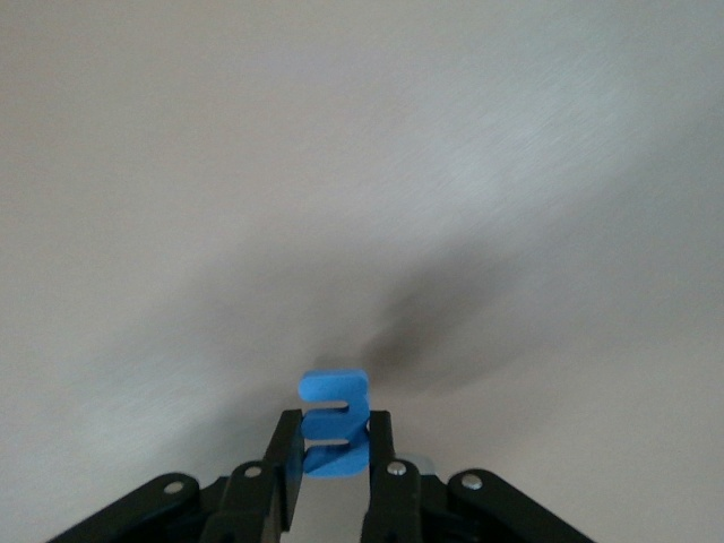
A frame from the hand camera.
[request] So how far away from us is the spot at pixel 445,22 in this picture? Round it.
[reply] The depth is 17 cm.
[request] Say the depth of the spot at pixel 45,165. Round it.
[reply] Roughly 19 cm from the viewpoint.
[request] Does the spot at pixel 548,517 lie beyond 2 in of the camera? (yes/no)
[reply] yes
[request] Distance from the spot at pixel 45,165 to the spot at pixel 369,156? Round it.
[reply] ~14 cm
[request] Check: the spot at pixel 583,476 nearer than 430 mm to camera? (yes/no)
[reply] yes
